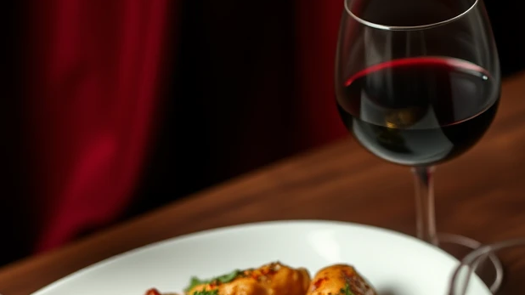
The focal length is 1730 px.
Find the depth of the cooked chicken piece at (261, 284).
[A] 1.057 m
[B] 2.117 m

[A] 1.057 m

Kindly provide the distance between point (397, 61) and the cooked chicken piece at (261, 284).
[A] 0.299 m
[B] 0.160 m

[B] 0.160 m

what is distance between point (350, 35) and point (454, 56)
[A] 0.037 m
[B] 0.066 m
[C] 0.217 m
[D] 0.120 m

[B] 0.066 m

Relative to the camera, is point (476, 194) nearer than point (454, 56)?
[A] No
[B] Yes

[A] No

